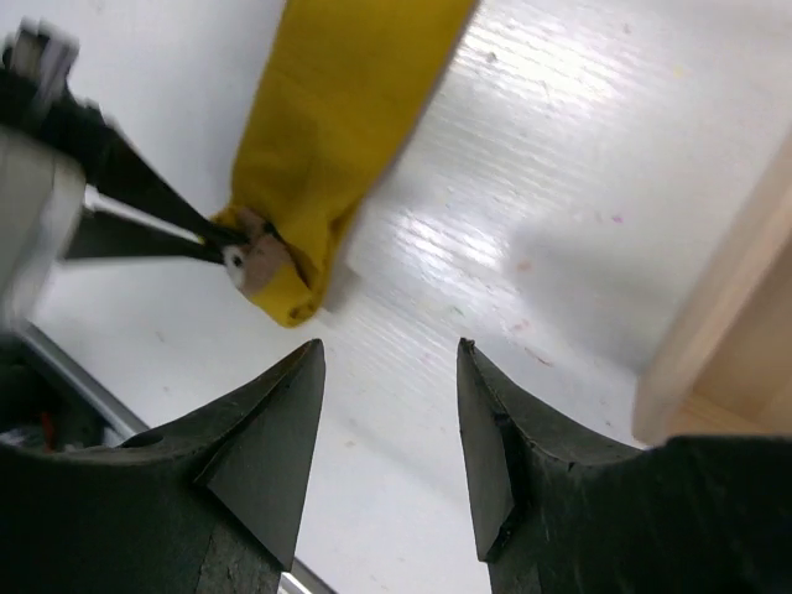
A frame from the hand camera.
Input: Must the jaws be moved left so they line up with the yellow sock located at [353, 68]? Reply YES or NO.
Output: YES
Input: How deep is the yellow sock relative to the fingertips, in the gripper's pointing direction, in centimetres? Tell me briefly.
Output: Close to 13.3 cm.
